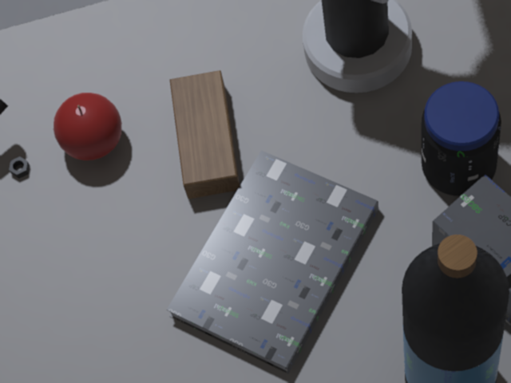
> Report the depth value at the spot at pixel (208, 132). Report lengths in feet. Round it. Write numbers in words.
Five feet.
> Report the depth value at the nut @ (17, 163). Report lengths in feet. Round it. Write numbers in words.
Five feet.
> Report the depth value at the block @ (204, 135). Report lengths in feet. Round it. Write numbers in words.
Five feet.
